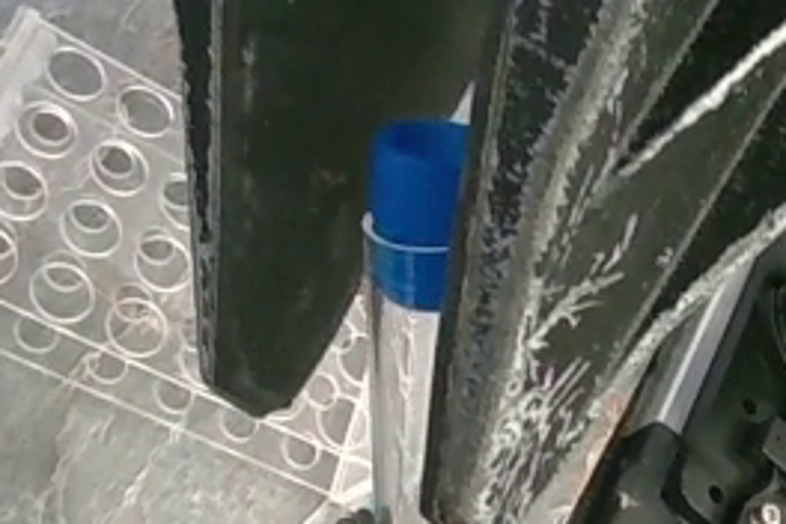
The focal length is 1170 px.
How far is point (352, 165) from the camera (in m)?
0.13
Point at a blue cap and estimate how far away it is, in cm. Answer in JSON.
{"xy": [418, 159], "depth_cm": 11.2}
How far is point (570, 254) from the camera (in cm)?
10.3
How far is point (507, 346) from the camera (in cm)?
10.2
